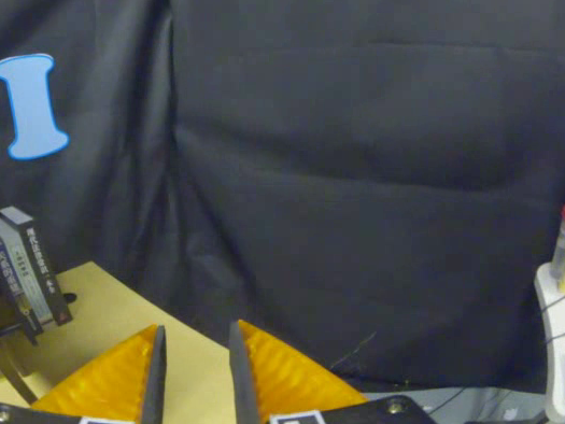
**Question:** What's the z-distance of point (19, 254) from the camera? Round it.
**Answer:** 53 centimetres

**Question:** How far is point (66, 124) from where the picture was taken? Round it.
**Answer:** 82 centimetres

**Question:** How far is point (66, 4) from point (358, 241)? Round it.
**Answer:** 116 centimetres

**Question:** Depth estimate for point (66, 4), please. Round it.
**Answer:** 70 centimetres

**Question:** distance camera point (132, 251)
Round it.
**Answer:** 111 centimetres

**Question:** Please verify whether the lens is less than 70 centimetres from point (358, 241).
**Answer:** Nope

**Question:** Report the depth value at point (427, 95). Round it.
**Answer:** 70 centimetres

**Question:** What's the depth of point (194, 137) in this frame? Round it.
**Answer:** 110 centimetres

